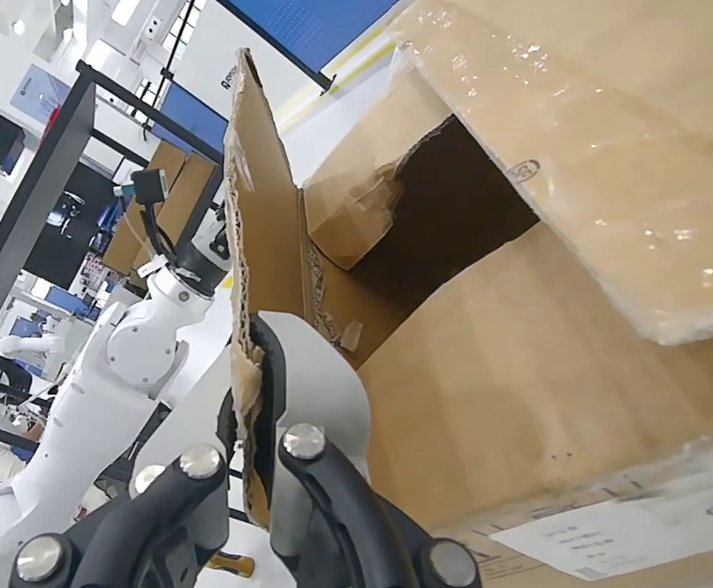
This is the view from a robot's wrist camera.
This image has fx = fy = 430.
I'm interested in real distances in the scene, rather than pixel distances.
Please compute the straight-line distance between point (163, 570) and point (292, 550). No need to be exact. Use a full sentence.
A string stretched from point (163, 570) to point (292, 550) would measure 3 centimetres.

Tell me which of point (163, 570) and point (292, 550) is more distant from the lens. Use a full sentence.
Of point (163, 570) and point (292, 550), the camera is farther from point (292, 550).

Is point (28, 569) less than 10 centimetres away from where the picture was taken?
yes

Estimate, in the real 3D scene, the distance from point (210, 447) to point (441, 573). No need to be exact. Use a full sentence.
From point (210, 447) to point (441, 573) it is 5 centimetres.

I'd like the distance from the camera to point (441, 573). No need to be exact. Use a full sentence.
Relative to the camera, point (441, 573) sits at a depth of 7 centimetres.

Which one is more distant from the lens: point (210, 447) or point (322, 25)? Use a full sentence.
In terms of distance to the camera, between point (210, 447) and point (322, 25) the larger belongs to point (322, 25).

